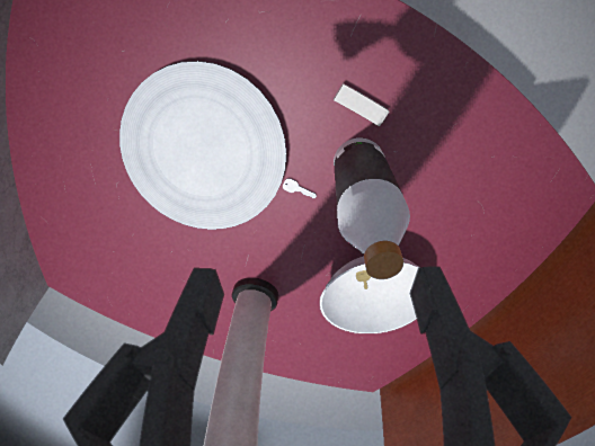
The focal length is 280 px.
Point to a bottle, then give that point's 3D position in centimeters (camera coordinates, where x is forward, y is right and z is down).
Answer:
(370,206), at (22.9, 6.0, -1.4)

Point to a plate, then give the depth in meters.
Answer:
[203, 145], 0.361 meters

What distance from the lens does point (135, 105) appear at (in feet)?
1.042

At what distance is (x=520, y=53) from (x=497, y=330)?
115.6 centimetres

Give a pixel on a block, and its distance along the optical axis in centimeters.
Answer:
(361,104), 30.4 centimeters

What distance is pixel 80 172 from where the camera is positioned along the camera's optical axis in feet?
1.308

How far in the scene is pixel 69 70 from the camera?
11.47 inches

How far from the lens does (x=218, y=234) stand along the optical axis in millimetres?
456

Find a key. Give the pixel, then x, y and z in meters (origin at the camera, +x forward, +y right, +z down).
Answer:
(294, 186), at (0.389, -0.004, -0.051)

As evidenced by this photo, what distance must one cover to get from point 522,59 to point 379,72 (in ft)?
3.834

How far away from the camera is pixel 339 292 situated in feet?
1.612

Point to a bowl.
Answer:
[371, 302]

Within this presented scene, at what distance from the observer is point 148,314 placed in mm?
634

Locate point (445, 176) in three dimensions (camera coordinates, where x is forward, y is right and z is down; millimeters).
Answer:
(361, 209, -68)

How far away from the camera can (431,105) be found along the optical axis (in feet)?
1.006

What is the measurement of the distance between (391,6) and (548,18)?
1282 mm

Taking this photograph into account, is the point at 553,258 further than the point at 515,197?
Yes

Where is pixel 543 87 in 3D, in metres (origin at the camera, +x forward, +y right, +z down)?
(0.863, 1.138, -0.661)

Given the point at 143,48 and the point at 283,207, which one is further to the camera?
the point at 283,207

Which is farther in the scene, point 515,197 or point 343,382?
point 343,382

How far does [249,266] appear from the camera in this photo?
494 millimetres

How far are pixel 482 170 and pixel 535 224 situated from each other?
0.187 metres
